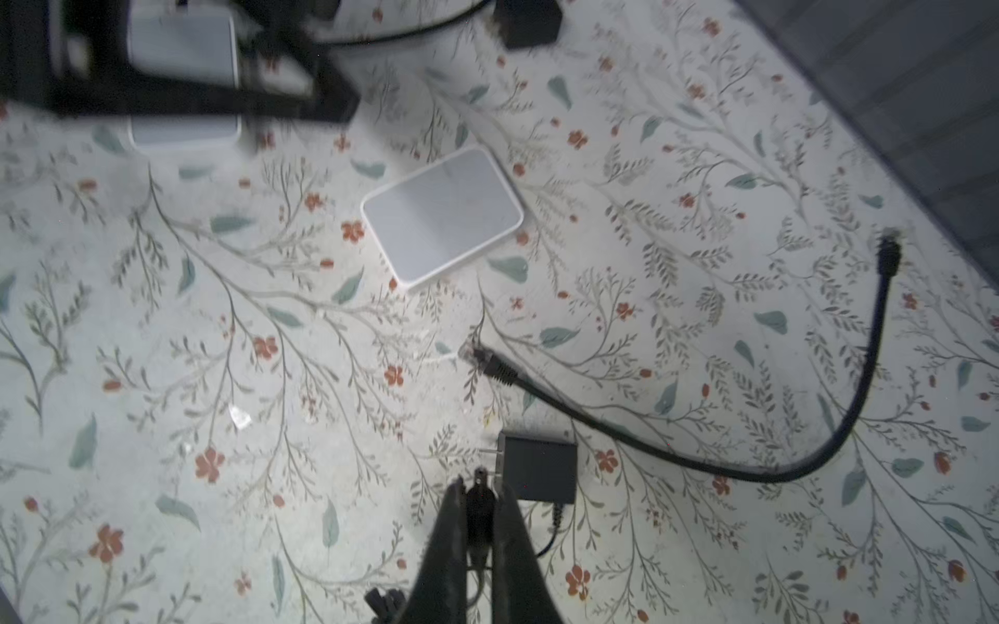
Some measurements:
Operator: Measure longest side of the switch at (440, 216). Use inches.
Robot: 4.2 inches
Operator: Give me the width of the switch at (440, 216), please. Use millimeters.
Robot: 73 millimeters
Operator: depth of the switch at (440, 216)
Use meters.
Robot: 0.249 meters
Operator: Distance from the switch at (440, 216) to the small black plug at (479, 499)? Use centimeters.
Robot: 19.6 centimeters
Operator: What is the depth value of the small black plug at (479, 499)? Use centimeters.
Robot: 8.5 centimeters
